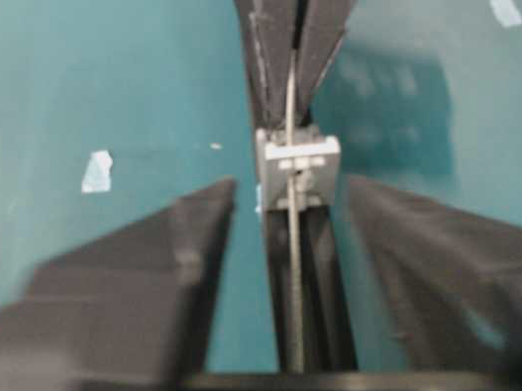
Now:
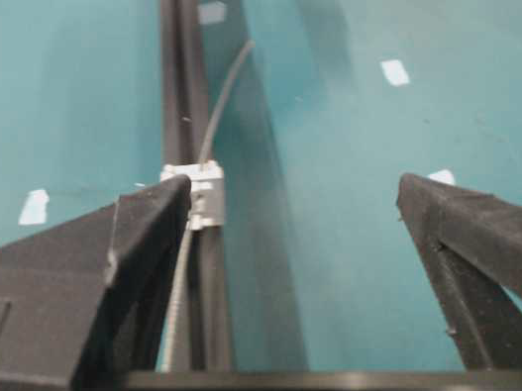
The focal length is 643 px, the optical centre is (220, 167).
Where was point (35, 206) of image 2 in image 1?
[98, 171]
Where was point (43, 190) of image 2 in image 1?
[105, 152]
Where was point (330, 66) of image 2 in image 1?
[429, 5]
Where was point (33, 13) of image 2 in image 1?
out of view
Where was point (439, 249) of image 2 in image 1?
on the gripper
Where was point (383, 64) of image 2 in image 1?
[493, 1]
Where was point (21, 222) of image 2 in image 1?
[84, 189]
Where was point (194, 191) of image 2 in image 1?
[304, 168]
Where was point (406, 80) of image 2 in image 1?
[518, 21]
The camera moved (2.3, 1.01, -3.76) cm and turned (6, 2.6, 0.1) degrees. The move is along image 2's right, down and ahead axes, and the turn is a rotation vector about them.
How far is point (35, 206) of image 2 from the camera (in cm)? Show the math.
In image 1: (98, 171)
Lens distortion: small
Without the rotation = (98, 171) rotated by (-6, -2.6, -0.1) degrees = (67, 239)
Parallax in y = 239 - 206 = 33 px
Pixels from centre = 239 - 167 = 72 px
Depth = (focal length * move down - pixels from centre * move ahead) / parallax = (643 * 1.01 - 72 * (-3.76)) / 33 = (649.43 - (-270.72)) / 33 = 920.15 / 33 = 27.9 cm
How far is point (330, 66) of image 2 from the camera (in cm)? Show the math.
In image 1: (429, 5)
Lens distortion: small
Without the rotation = (429, 5) rotated by (-6, -2.6, -0.1) degrees = (393, 76)
Parallax in x = 393 - 330 = 63 px
Pixels from centre = 393 - 220 = 173 px
Depth = (focal length * move right - pixels from centre * move ahead) / parallax = (643 * 2.3 - 173 * (-3.76)) / 63 = (1478.9 - (-650.48)) / 63 = 2129.38 / 63 = 33.8 cm
